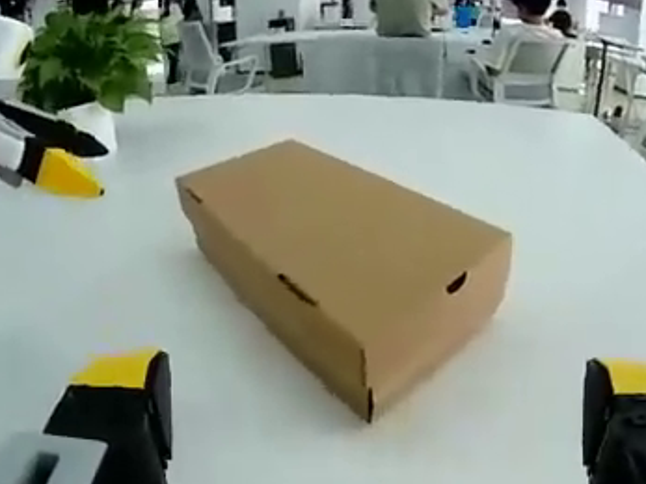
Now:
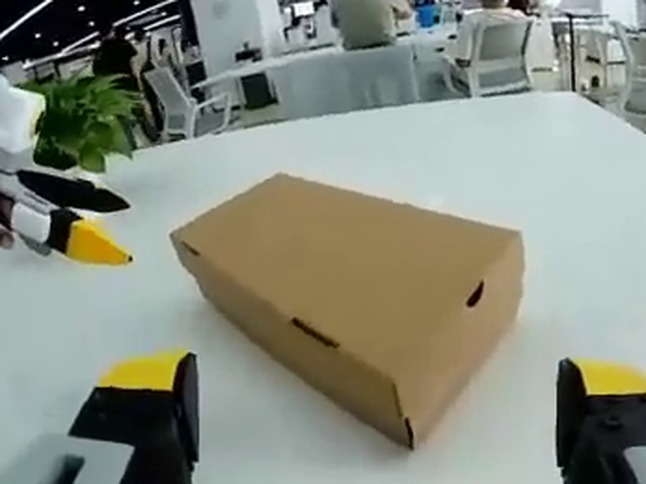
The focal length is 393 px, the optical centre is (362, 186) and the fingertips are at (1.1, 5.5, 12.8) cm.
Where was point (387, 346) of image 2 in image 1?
[363, 315]
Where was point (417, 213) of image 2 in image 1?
[416, 198]
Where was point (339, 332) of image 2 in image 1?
[320, 293]
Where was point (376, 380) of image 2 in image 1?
[346, 344]
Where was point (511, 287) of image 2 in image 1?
[494, 282]
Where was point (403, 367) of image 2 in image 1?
[374, 338]
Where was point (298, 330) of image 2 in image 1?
[281, 285]
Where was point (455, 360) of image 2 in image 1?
[428, 339]
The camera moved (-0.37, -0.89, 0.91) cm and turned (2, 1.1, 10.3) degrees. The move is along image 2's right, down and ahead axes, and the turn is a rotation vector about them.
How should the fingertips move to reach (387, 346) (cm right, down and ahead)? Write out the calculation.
In image 1: (363, 315)
Lens distortion: too large to triangulate
Depth by eye ≈ 19.7 cm
Right of the camera ≈ 1.3 cm
Down from the camera ≈ 8.5 cm
From the fingertips = (right, down, depth) − fingertips = (1.3, 8.5, 19.7) − (1.1, 5.5, 12.8) = (0.2, 3.0, 6.9) cm
Between the fingers? no
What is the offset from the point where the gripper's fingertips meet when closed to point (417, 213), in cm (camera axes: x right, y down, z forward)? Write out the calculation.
In image 1: (416, 198)
Lens distortion: small
Corrected for the turn = (416, 198) rotated by (-2, -1.1, -10.3) degrees = (411, 202)
Shift in y = 202 − 213 = -11 px
Pixels from centre = 202 − 186 = 16 px
Depth = (focal length × move down − pixels from centre × move ahead) ÷ shift = (393 × (-0.89) − 16 × 0.91) ÷ (-11) = (-349.77 − 14.56) ÷ (-11) = -364.33 ÷ (-11) = 33.1 cm
Right of the camera = (x − centre x) × depth ÷ focal length = (417 − 362) × 33.1 ÷ 393 = 4.6 cm
Down from the camera = (y − centre y) × depth ÷ focal length = (213 − 186) × 33.1 ÷ 393 = 2.3 cm
From the fingertips = (right, down, depth) − fingertips = (4.6, 2.3, 33.1) − (1.1, 5.5, 12.8) = (3.5, -3.2, 20.3) cm
Between the fingers? no
